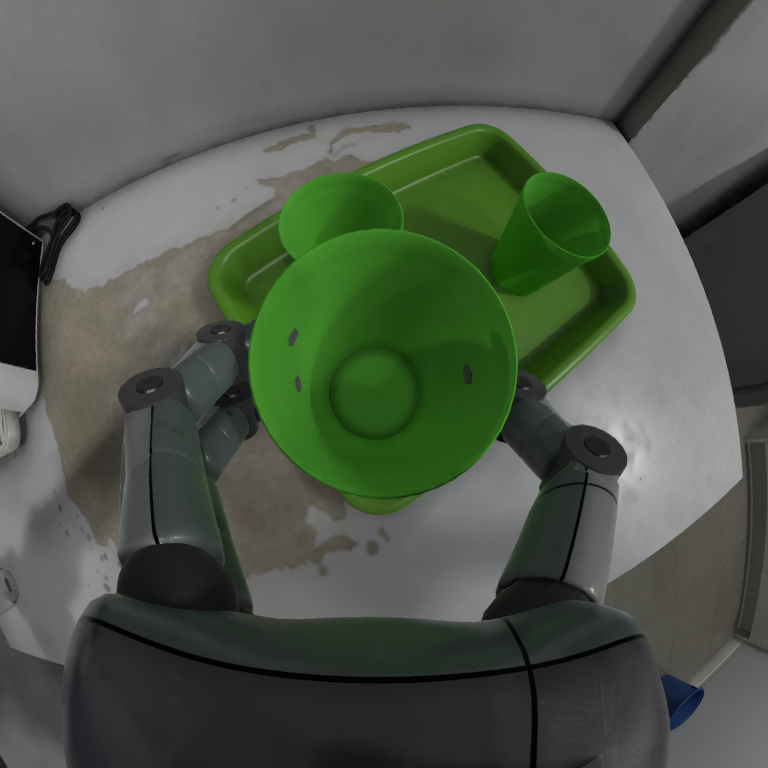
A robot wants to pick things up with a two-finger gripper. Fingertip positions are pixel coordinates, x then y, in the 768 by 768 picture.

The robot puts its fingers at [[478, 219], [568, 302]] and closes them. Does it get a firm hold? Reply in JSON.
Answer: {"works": false, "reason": "slips"}

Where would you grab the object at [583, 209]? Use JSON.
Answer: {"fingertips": [[508, 194], [591, 272]]}

